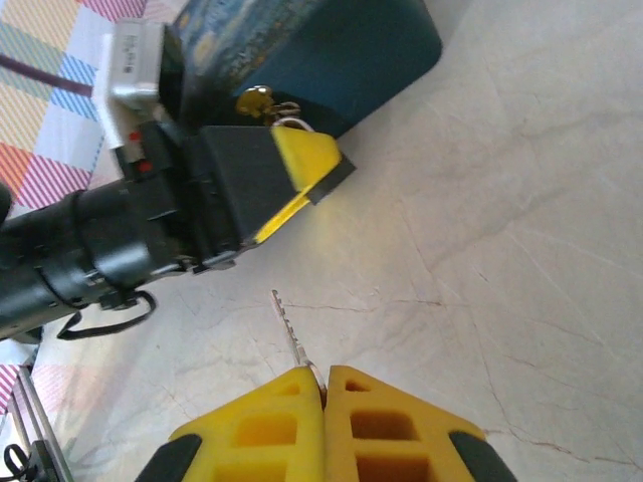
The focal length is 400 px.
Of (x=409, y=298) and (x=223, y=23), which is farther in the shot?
(x=223, y=23)

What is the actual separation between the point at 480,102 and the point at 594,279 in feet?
0.314

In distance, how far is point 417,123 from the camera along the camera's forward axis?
0.211 m

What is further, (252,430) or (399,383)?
(399,383)

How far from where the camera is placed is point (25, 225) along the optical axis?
0.185 meters

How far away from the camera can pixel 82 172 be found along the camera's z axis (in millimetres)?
691

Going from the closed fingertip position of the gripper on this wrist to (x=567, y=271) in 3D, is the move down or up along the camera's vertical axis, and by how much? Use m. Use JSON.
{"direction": "up", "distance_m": 0.024}

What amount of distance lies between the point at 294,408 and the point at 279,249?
0.645 ft

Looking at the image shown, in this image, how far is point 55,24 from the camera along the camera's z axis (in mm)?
637

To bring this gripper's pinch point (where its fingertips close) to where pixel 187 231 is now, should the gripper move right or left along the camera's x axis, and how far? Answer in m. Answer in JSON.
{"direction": "left", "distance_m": 0.063}

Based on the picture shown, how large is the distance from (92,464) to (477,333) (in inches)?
16.06

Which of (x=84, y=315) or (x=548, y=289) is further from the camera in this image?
(x=84, y=315)

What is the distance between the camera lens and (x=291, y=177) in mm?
192

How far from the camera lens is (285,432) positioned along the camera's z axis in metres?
0.072

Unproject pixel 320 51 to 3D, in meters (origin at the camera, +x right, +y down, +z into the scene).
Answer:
(0.002, -0.091, 0.187)

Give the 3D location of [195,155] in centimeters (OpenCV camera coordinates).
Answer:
(-6.0, -4.3, 19.4)

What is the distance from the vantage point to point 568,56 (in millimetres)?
165

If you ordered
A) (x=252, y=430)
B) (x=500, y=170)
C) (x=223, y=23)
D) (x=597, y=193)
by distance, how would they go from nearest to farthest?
(x=252, y=430) → (x=597, y=193) → (x=500, y=170) → (x=223, y=23)

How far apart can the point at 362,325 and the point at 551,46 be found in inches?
6.11

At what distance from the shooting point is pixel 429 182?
198mm

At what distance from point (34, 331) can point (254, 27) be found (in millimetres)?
198

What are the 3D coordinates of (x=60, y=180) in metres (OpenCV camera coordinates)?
(-0.438, -0.106, 0.669)

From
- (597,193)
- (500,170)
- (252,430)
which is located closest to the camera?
(252,430)

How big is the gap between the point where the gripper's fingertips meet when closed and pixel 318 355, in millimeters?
132

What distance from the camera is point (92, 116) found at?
690 millimetres

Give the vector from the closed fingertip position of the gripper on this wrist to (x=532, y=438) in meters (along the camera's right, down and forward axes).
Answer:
(0.077, 0.036, 0.050)

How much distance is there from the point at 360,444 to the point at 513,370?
11.6 centimetres
